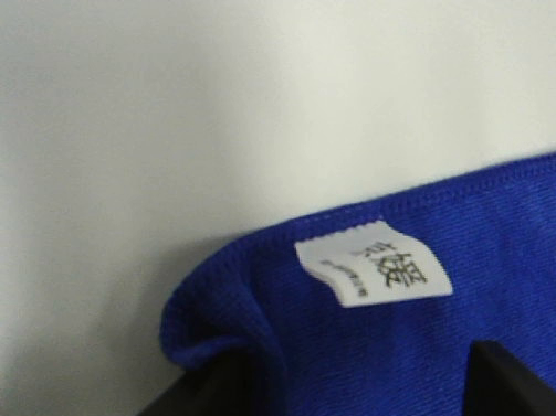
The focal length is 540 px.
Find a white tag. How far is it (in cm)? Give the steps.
Location: (373, 272)
Endpoints: (306, 272), (434, 255)
Span in pixels = √((434 − 306)² + (272 − 255)²) = 129 px
True span ≈ 2.8 cm
Depth = focal length × true span / span in pixels = 540 × 2.8 / 129 = 11.7 cm
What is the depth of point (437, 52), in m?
0.15
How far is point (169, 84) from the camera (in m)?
0.12
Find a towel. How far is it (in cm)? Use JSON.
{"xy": [531, 265], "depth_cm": 16.1}
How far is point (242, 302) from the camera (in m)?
0.12
